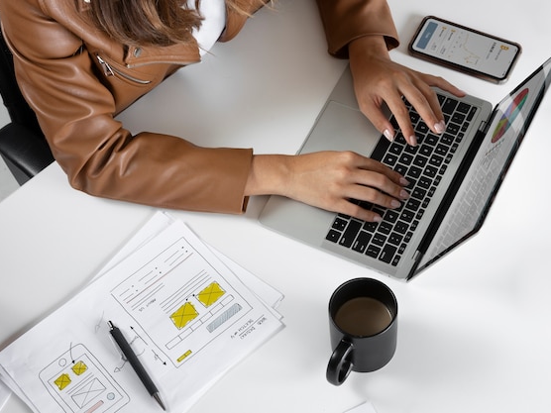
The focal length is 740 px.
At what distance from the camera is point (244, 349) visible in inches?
38.3

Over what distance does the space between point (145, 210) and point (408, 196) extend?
39 cm

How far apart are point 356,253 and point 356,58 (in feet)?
1.14

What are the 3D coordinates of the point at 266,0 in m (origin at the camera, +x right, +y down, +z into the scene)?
(-0.02, -0.35, 1.28)

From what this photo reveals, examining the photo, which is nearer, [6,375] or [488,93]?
[6,375]

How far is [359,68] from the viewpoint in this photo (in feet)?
3.90

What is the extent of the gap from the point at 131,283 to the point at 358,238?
0.32 metres

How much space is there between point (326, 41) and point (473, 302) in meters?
0.52

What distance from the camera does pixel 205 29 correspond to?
116 cm

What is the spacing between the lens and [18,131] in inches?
47.7

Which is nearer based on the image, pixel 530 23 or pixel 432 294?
pixel 432 294

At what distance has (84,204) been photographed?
113cm

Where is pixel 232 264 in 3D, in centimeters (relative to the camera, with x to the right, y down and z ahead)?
(-6, 8, 105)

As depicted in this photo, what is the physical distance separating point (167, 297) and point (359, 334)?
0.90 ft

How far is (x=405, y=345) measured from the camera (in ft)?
3.13

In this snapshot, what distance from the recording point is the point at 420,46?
122 cm

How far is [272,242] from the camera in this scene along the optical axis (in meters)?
1.06

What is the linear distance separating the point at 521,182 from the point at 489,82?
190mm

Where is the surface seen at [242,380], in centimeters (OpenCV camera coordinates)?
(-4, 22, 95)

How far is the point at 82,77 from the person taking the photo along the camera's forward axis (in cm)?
108
